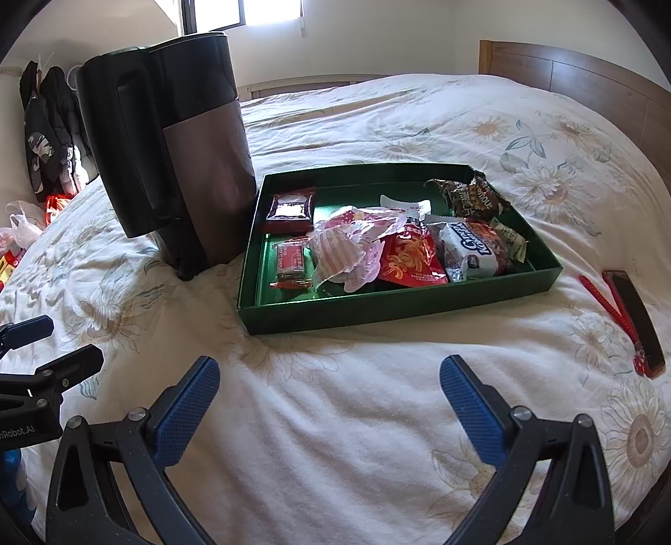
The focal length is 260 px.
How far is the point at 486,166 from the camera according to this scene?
1.166ft

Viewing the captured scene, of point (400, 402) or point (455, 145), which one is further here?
point (455, 145)

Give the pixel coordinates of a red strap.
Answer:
[611, 311]

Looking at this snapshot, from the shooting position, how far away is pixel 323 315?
0.186 meters

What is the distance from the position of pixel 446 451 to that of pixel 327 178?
1.085 ft

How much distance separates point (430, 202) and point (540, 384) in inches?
10.00

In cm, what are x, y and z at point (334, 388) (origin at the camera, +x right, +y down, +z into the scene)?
(0.0, 6.8, 14.4)

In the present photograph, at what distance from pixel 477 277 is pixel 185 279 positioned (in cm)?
26.9

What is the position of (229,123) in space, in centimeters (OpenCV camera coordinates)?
(-9.8, -14.1, 20.4)

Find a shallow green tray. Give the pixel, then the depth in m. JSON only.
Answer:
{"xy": [380, 313], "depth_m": 0.192}

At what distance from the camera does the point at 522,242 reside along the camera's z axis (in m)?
0.229

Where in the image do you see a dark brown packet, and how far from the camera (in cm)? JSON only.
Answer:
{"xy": [470, 198], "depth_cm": 25.8}

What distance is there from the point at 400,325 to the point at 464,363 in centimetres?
9.8

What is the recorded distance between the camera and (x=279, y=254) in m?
0.238

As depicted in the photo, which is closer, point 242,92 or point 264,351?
point 264,351

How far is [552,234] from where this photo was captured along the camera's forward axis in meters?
0.250

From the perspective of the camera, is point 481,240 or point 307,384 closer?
point 307,384

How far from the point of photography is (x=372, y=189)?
0.344 metres

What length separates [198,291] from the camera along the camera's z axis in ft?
0.718

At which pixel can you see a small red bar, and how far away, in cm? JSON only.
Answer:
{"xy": [293, 262], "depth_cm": 22.8}

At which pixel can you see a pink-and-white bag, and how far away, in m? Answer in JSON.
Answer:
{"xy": [350, 243], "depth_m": 0.220}

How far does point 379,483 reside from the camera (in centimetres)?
9.9

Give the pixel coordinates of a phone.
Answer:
[637,319]
